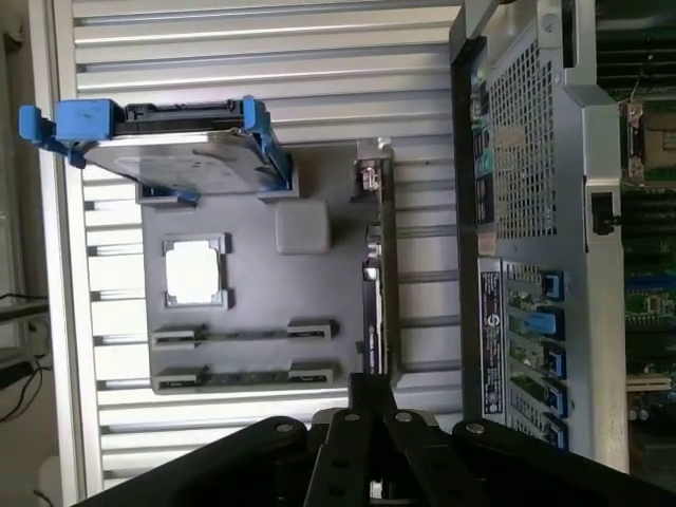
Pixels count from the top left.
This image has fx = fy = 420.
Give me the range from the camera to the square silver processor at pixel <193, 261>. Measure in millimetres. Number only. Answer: 340
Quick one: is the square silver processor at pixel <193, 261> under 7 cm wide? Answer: Yes
